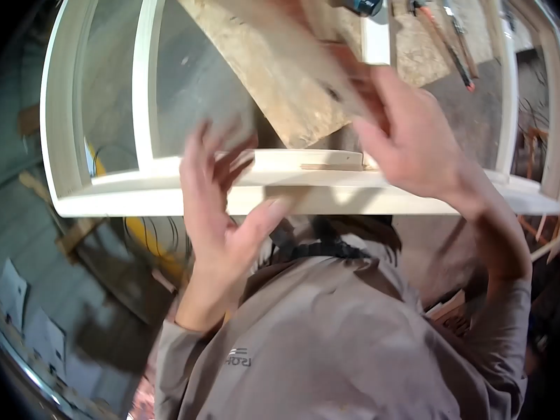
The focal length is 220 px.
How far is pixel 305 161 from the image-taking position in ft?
1.256

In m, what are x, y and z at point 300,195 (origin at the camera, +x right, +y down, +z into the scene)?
(0.029, -0.020, 0.299)

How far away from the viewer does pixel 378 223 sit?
49.8 cm

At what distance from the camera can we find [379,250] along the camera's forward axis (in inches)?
15.68

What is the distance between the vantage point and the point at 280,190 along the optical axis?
30.1 cm

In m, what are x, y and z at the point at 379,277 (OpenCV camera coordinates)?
(0.162, 0.111, 0.316)

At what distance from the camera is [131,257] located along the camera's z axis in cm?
146.3

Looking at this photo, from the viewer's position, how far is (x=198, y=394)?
180 mm

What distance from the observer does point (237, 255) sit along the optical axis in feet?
0.575

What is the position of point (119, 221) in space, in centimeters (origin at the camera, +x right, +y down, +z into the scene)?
(-130.2, 8.2, 138.9)

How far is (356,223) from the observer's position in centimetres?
45.2

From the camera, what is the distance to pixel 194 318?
0.256m
